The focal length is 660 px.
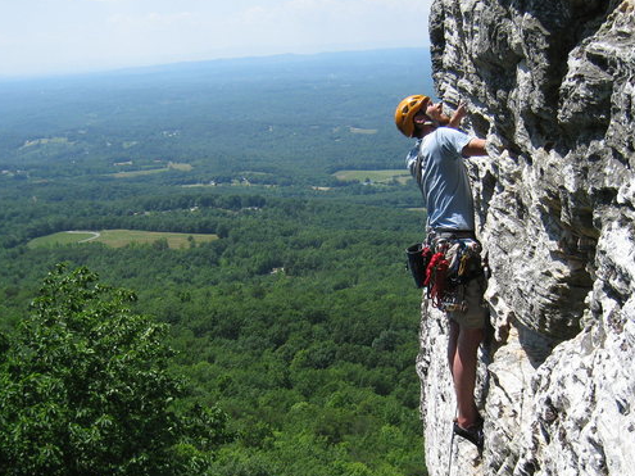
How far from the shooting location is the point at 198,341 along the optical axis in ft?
162

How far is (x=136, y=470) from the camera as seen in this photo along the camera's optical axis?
1021cm

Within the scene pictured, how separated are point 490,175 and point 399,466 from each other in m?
26.4

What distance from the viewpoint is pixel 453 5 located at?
256 inches

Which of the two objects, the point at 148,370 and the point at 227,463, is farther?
the point at 227,463

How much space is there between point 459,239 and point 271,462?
2312 cm

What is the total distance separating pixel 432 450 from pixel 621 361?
5276 mm

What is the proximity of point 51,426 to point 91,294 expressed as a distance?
310 cm

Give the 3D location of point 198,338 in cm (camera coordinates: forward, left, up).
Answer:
(5057, 910, -769)

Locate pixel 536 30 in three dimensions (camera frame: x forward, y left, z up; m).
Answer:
(4.69, -1.52, 1.43)

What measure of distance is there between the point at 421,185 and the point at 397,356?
150 ft

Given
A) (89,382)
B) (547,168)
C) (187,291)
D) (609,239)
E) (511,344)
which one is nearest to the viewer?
(609,239)

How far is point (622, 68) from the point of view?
12.4 feet

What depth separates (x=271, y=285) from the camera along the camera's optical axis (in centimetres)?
7410

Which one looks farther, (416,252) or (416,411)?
(416,411)

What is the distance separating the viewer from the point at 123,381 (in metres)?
10.4

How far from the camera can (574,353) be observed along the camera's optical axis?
171 inches

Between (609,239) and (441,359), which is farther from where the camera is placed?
(441,359)

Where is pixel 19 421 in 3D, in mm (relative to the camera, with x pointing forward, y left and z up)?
(8907, 4018, -2483)

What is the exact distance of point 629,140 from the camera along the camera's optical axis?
12.4 feet

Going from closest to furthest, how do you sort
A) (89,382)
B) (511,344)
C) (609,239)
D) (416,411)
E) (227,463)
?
(609,239)
(511,344)
(89,382)
(227,463)
(416,411)

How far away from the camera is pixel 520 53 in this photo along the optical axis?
5005mm

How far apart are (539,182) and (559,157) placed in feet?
0.80
